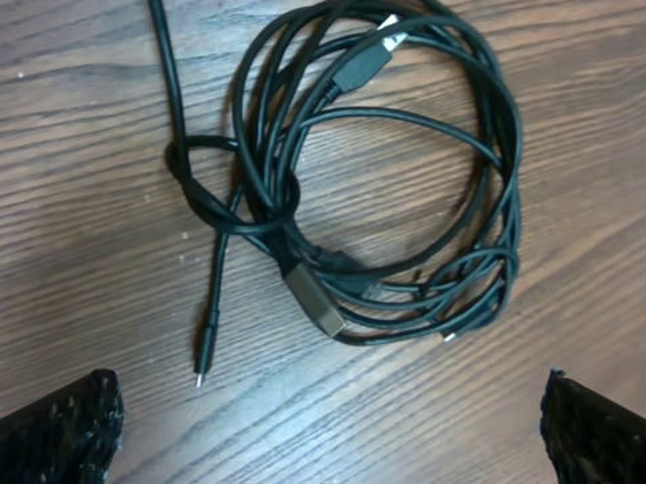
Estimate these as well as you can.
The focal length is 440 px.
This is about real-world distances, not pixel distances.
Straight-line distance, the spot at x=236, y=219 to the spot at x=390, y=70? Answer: around 4.3 in
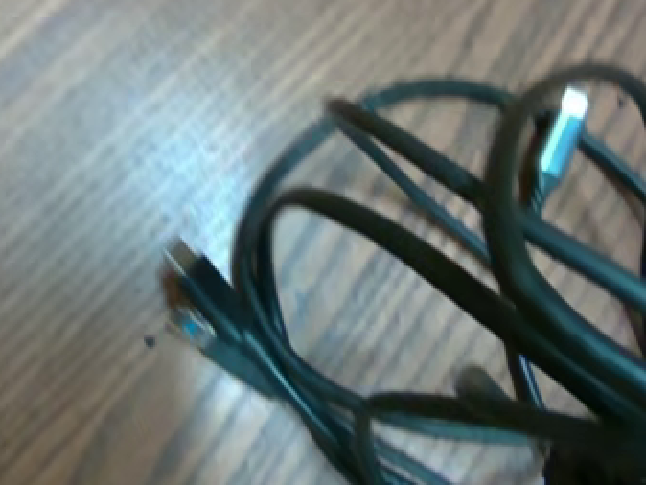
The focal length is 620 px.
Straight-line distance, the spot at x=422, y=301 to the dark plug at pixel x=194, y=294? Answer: around 2.8 in
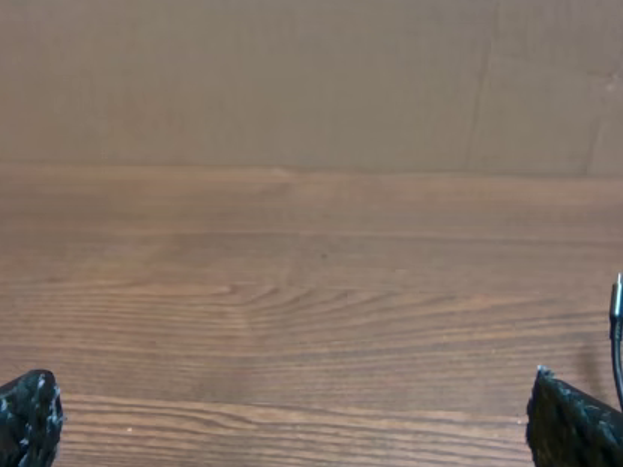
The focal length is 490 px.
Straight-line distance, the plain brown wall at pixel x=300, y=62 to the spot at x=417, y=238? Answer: around 10.0 in
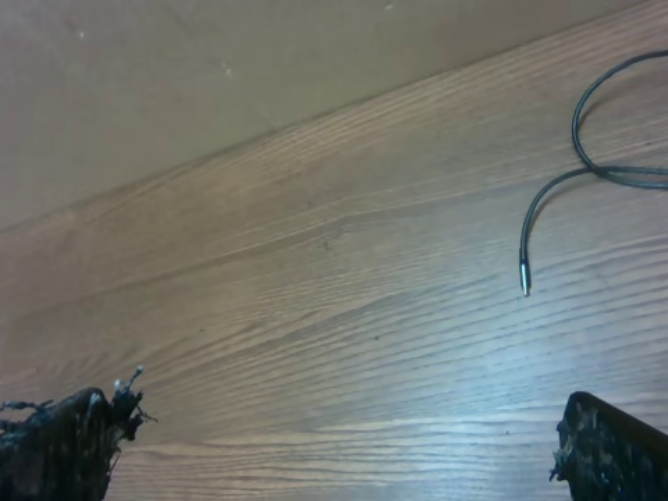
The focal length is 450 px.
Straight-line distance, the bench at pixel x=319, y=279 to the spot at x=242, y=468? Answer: around 8.4 in
